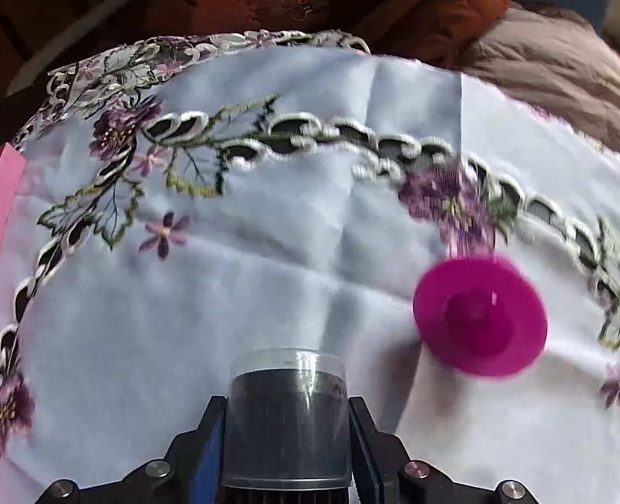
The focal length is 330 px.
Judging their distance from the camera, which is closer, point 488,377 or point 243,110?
point 488,377

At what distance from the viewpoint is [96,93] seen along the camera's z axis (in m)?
0.240

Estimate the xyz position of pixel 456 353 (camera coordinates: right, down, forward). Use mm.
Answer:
(61, 39, 123)

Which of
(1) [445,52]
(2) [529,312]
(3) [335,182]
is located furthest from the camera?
(1) [445,52]

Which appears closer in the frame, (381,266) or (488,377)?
(488,377)

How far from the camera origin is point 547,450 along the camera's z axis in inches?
4.25

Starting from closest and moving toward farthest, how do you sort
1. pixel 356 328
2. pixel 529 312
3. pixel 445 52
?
pixel 529 312, pixel 356 328, pixel 445 52

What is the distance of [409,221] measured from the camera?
162 millimetres

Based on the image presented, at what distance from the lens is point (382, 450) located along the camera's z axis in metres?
0.078

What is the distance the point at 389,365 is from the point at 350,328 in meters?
0.023

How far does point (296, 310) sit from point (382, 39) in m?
0.397

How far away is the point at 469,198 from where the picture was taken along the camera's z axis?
0.168m

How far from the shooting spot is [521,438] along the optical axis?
0.112 m

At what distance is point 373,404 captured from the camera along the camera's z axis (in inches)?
4.81

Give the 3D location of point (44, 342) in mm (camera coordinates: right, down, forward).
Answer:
(-141, 41, 131)

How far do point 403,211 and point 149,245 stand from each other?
0.129 metres

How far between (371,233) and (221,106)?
135mm

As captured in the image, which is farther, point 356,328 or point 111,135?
point 111,135

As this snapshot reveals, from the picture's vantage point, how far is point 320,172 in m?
0.175

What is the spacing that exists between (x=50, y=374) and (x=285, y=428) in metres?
0.134

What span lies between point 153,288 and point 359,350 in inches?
3.89

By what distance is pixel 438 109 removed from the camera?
0.202m

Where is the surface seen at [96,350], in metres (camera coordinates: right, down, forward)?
(-0.102, 0.043, 0.130)
